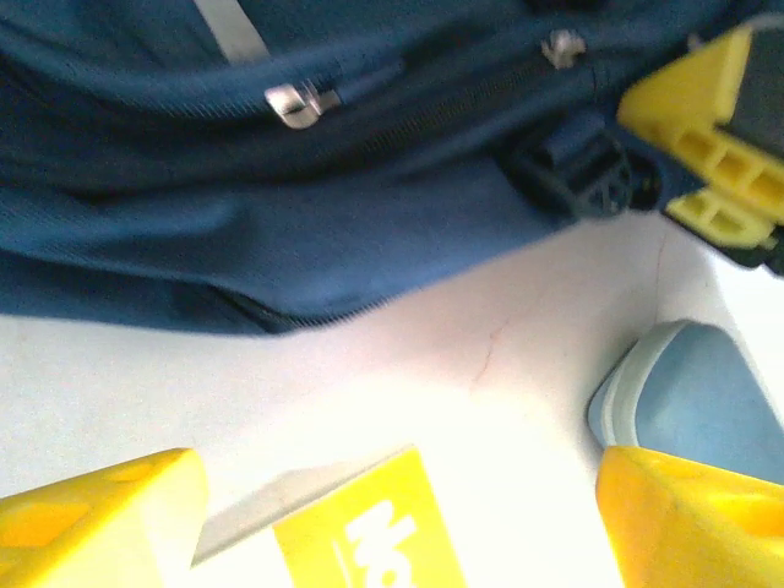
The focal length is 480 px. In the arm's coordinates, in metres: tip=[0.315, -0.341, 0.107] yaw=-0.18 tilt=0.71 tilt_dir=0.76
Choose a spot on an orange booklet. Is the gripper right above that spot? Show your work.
Orange booklet: at (368, 539)
Spot straight below the gripper: (291, 416)
Gap right in the picture ~ 0.029 m
Gap up in the picture ~ -0.048 m
Picture right, in the arm's axes = (cos(yaw), sin(yaw)) = (cos(-0.18), sin(-0.18)) = (0.984, -0.179)
Picture up, in the arm's axes = (-sin(yaw), cos(yaw)) = (0.179, 0.984)
Move = gap right * picture right + gap up * picture up = 0.029 * (0.984, -0.179) + (-0.048) * (0.179, 0.984) = (0.020, -0.052) m
Goal = tip + move = (0.315, -0.341) + (0.020, -0.052) = (0.335, -0.393) m
Distance to move = sqrt(0.020**2 + (-0.052)**2) = 0.056 m
Lined up (within 0.02 m)? 0.056 >= 0.02, so no
